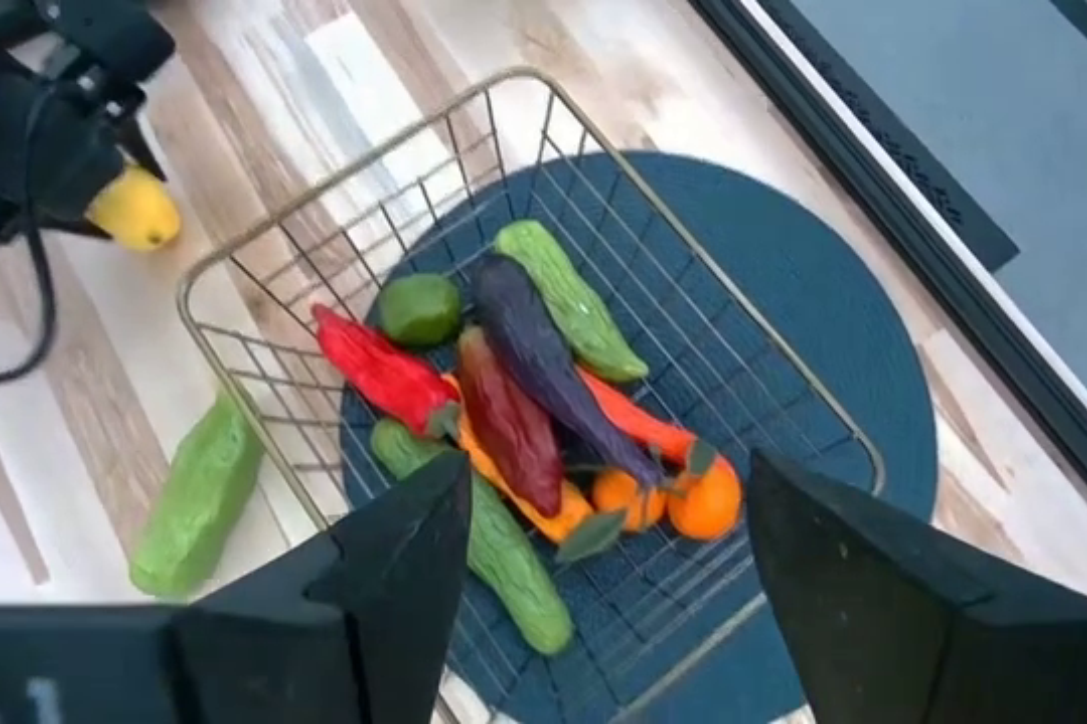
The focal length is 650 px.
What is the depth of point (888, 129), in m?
0.791
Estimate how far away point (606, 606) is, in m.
0.391
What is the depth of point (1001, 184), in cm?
139.5
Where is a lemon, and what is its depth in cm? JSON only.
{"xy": [135, 208], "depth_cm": 39.2}
